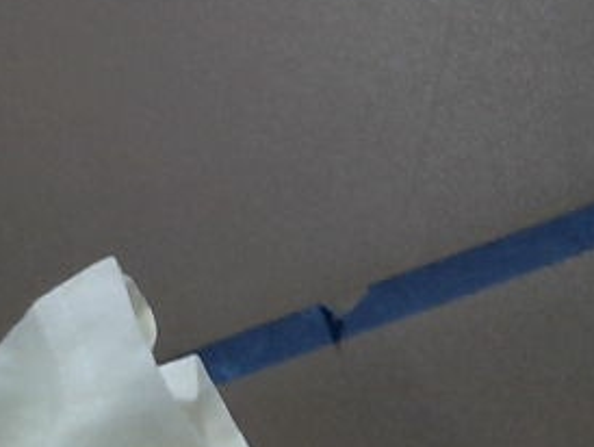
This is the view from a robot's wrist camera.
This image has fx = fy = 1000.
The depth of the spot at pixel (521,44) is 25.9 cm.
Between the spot at pixel (425,70) and the spot at pixel (204,380), the lens is nearest to the spot at pixel (204,380).
In camera coordinates, the spot at pixel (588,126) has a depth of 24.7 cm.
The distance between the lens and the spot at pixel (135,61) is 27.4 cm.
The straight-line distance between the spot at pixel (135,61) and the spot at pixel (204,380) is 9.9 cm.
The estimated depth of the spot at pixel (332,194) from the camera is 24.9 cm.
